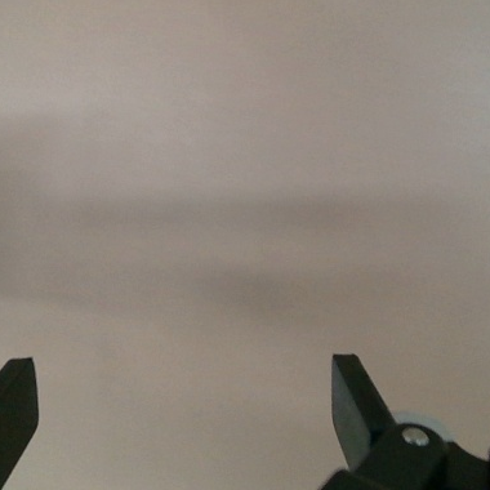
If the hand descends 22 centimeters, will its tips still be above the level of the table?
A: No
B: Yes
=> B
